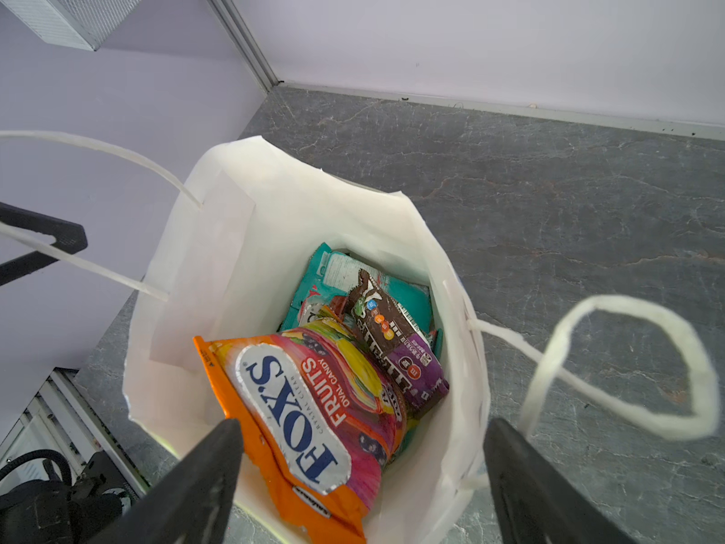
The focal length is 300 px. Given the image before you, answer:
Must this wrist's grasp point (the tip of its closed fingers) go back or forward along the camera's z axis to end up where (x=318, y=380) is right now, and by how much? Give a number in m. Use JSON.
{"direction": "forward", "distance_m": 0.113}

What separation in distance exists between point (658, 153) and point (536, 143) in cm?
14.1

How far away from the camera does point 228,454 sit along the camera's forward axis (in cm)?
8.8

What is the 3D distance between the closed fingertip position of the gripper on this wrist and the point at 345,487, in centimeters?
11.5

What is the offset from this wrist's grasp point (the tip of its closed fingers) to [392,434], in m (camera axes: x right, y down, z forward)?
(0.023, 0.066, 0.138)

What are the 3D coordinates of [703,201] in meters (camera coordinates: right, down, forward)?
(0.399, -0.076, 0.358)

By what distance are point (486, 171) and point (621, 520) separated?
396mm

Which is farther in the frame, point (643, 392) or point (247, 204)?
point (643, 392)

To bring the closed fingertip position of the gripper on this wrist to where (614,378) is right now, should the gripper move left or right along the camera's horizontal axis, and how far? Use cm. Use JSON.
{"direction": "right", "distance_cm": 26.3}

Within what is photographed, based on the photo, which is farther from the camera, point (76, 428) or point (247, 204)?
point (76, 428)

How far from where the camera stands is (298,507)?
6.52 inches

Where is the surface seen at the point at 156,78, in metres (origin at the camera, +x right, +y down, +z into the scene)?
(-0.381, -0.334, 0.551)

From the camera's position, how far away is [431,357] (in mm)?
257

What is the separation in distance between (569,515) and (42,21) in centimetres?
63.4

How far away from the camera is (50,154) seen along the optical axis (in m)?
0.471

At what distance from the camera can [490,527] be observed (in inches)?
12.19

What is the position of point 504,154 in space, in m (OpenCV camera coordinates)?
(0.215, -0.166, 0.461)

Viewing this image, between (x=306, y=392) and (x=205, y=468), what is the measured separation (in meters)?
0.125

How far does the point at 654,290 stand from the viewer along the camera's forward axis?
34.1 centimetres

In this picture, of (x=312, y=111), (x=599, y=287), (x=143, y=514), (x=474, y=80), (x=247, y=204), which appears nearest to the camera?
(x=143, y=514)

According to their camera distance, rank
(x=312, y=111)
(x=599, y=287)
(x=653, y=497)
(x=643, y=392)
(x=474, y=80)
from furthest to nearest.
(x=312, y=111), (x=474, y=80), (x=599, y=287), (x=643, y=392), (x=653, y=497)

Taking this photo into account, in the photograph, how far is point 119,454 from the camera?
0.469 metres

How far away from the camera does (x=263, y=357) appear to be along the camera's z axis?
7.64 inches

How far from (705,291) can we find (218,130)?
32.71 inches

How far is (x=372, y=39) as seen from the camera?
0.515 meters

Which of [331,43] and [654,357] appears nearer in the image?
[654,357]

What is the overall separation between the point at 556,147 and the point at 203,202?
471 millimetres
